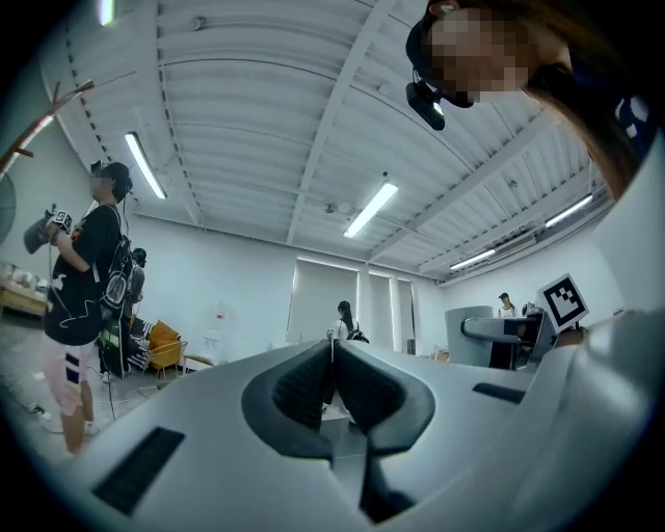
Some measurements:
(1) Find the distance between the surface at (352,255) and the camera. In metres, please.
Solution: 4.1 m from the camera.
(2) Can you tell how far the surface at (414,149) is from the camera, in metres?
Solution: About 1.6 m from the camera.
(3) Are the camera and the surface at (374,271) less than 3 m apart? (Y/N)
Solution: N
(4) Tell me how far it is between the surface at (202,333) and the surface at (352,255). In metres, please.
Solution: About 3.9 m apart.
(5) Tell me the distance between the camera and the surface at (366,173). In metres, please.
Solution: Roughly 2.0 m from the viewpoint.
